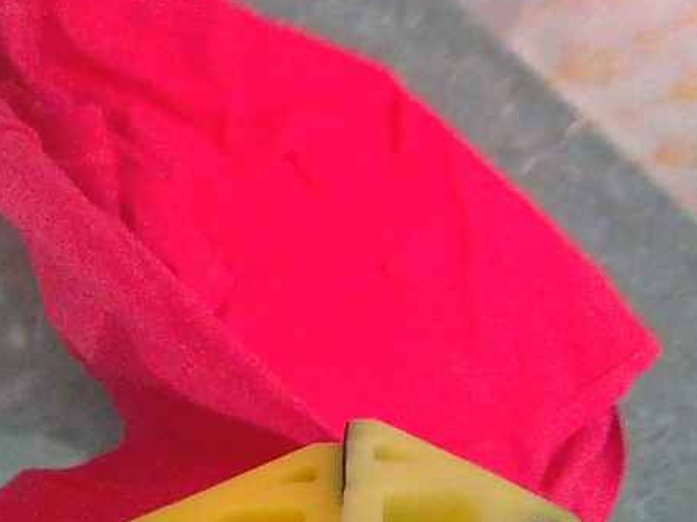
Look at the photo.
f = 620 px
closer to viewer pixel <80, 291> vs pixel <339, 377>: pixel <80, 291>
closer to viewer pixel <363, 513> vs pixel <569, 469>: pixel <363, 513>
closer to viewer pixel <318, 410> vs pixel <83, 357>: pixel <83, 357>
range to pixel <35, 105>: 30.6cm
